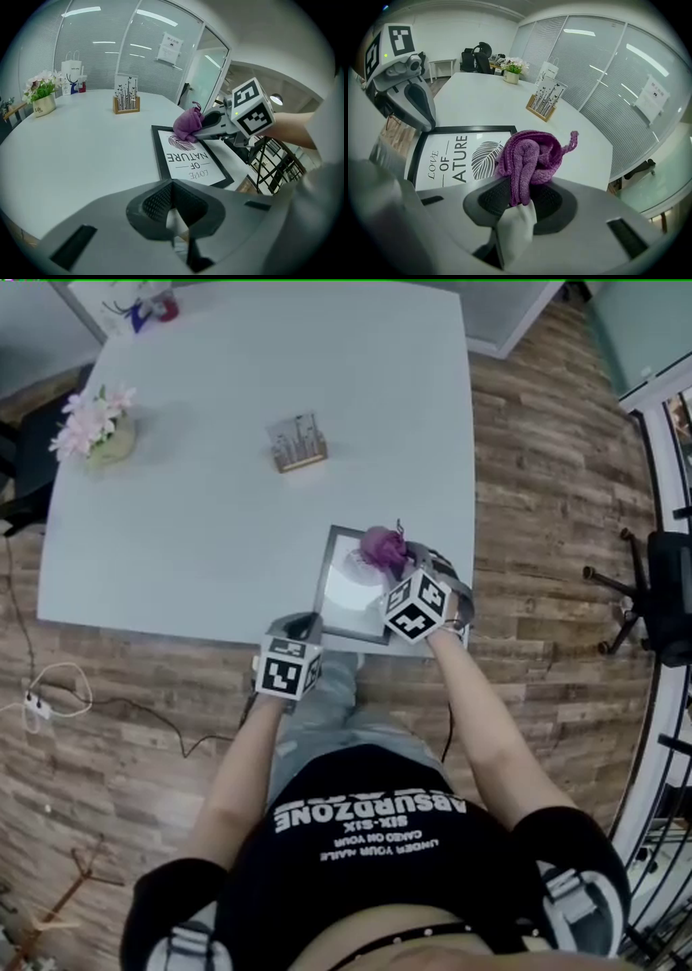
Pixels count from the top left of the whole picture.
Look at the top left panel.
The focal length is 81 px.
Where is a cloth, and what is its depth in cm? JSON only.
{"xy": [187, 123], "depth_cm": 20.7}
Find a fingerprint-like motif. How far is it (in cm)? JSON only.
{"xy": [182, 142], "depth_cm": 21.5}
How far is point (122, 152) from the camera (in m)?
0.140
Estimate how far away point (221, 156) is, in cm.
22.1
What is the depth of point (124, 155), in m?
0.137
